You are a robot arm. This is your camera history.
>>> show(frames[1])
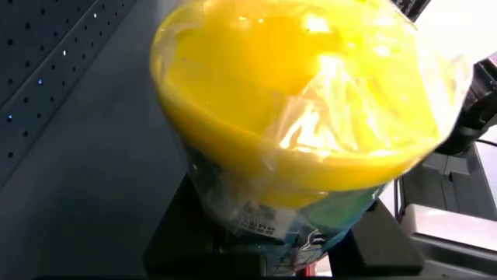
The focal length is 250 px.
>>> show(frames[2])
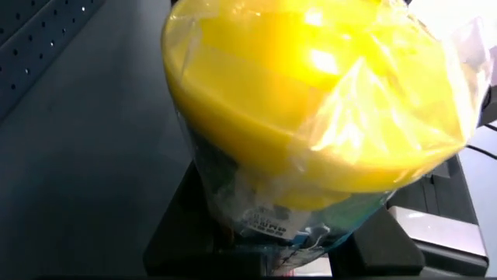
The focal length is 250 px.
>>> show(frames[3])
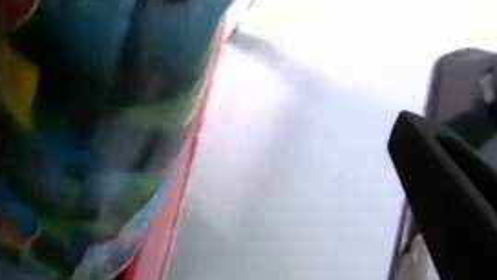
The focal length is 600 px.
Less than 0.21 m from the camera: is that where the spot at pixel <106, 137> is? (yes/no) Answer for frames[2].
no
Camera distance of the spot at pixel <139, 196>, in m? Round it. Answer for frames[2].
0.24
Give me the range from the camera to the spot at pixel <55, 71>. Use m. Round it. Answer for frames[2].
0.30
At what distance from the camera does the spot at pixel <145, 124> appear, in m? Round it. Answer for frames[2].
0.28
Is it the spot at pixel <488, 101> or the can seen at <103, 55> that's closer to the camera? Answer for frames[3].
can seen at <103, 55>
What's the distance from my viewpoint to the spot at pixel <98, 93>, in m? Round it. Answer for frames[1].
0.32
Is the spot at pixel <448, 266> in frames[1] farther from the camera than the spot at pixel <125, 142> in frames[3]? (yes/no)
yes
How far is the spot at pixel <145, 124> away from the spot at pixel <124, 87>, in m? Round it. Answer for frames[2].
0.06
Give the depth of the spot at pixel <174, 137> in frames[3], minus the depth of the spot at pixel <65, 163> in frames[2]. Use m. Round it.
-0.08
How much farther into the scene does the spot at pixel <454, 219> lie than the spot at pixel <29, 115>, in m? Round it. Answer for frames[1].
0.14
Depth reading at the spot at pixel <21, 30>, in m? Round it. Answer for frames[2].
0.26
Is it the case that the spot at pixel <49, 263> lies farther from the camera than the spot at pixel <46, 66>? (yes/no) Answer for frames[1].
no
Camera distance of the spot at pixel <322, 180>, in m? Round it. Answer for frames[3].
1.46
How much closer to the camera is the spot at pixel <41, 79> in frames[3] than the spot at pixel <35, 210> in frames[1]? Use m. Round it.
0.10
